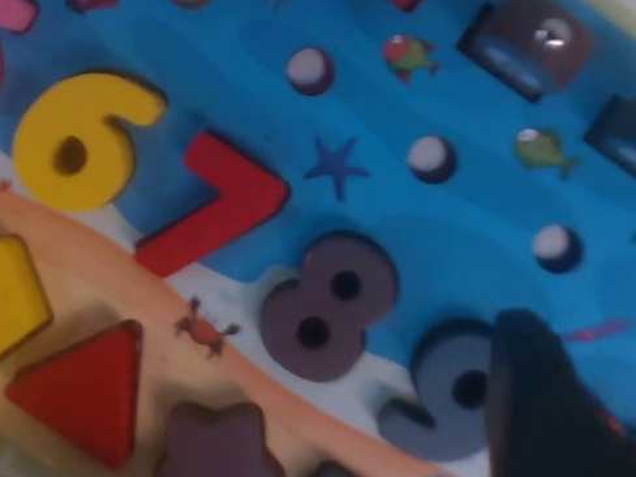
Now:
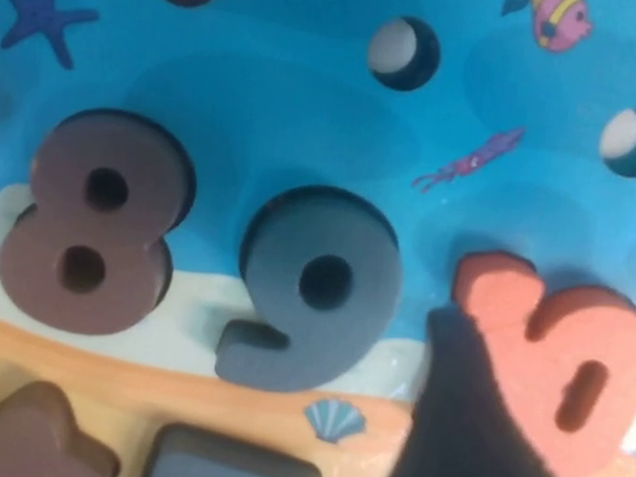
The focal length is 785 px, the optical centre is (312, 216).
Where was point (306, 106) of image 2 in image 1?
[486, 265]
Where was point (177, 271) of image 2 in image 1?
[367, 353]
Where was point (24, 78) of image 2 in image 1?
[312, 201]
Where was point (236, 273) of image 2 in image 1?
[407, 365]
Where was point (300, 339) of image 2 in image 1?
[444, 424]
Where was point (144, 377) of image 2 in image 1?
[320, 421]
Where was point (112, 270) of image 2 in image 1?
[334, 339]
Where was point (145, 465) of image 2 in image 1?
out of view
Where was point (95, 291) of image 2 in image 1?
[318, 350]
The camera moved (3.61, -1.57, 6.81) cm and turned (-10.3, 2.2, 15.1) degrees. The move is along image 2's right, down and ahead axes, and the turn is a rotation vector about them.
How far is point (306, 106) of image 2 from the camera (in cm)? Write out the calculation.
Match in image 1: (486, 265)
Lens distortion: small
Without the rotation = (486, 265) rotated by (10.3, -2.2, -15.1) degrees = (445, 82)
Shift in x = 445 - 306 = 139 px
Pixels from centre = 445 - 312 = 133 px
Depth = (focal length · move right - pixels from centre · move ahead) / shift = (785 · 3.61 - 133 · 6.81) / 139 = (2833.85 - 905.73) / 139 = 1928.12 / 139 = 13.9 cm
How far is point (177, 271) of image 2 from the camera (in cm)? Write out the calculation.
Match in image 1: (367, 353)
Lens distortion: small
Without the rotation = (367, 353) rotated by (10.3, -2.2, -15.1) degrees = (351, 197)
Shift in x = 351 - 177 = 174 px
Pixels from centre = 351 - 312 = 39 px
Depth = (focal length · move right - pixels from centre · move ahead) / shift = (785 · 3.61 - 39 · 6.81) / 174 = (2833.85 - 265.59) / 174 = 2568.26 / 174 = 14.8 cm
